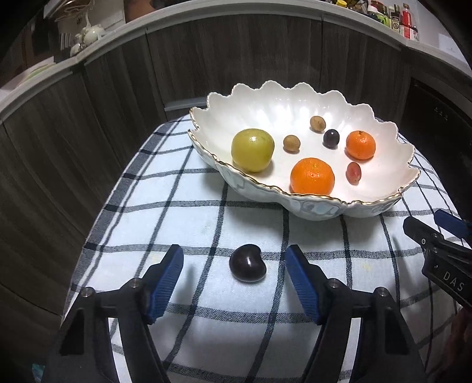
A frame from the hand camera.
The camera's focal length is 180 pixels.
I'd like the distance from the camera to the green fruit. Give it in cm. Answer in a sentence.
The camera depth at the green fruit is 17.3 centimetres.
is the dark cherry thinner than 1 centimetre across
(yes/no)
no
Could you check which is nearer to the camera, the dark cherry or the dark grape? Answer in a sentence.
Checking the dark cherry against the dark grape, the one with less depth is the dark cherry.
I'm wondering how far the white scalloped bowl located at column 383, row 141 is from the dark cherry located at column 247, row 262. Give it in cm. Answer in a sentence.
Between the dark cherry and the white scalloped bowl, the distance is 25.2 centimetres.
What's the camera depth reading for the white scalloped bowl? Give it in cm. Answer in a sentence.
Measured from the camera, the white scalloped bowl is 18.4 centimetres away.
